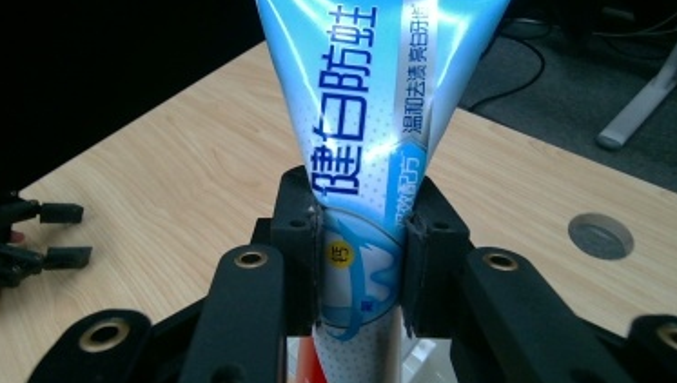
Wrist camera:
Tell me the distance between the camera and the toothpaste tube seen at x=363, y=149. 3.3 inches
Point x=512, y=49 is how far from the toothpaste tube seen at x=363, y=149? 73.2 inches
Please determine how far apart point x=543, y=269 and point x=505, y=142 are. 6.1 inches
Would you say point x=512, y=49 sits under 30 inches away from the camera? no
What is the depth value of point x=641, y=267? 13.1 inches
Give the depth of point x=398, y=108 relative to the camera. 3.2 inches
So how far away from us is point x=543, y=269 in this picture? 13.4 inches
